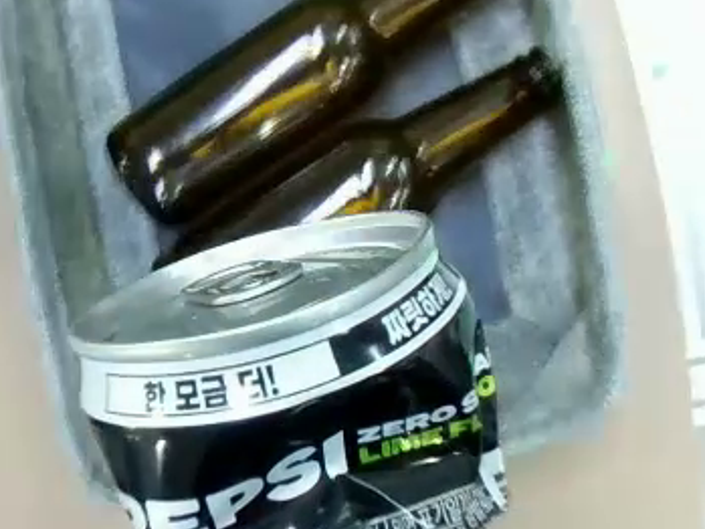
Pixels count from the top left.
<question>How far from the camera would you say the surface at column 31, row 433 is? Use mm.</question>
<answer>about 356 mm</answer>
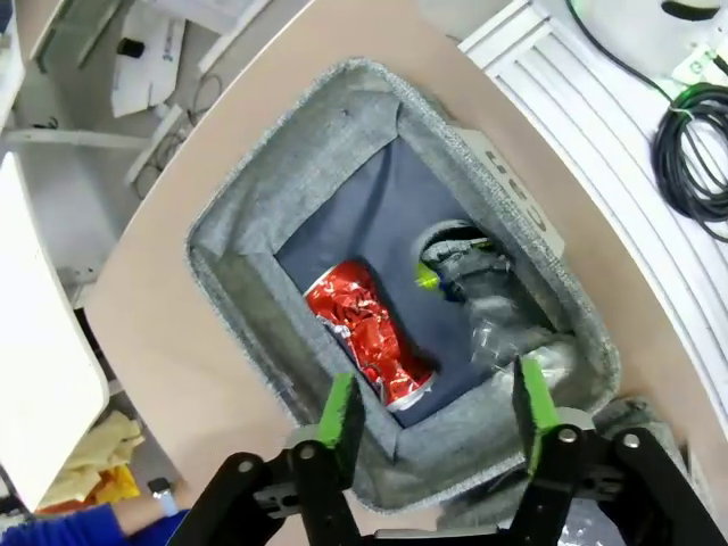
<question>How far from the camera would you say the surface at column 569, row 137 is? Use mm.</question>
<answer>about 401 mm</answer>
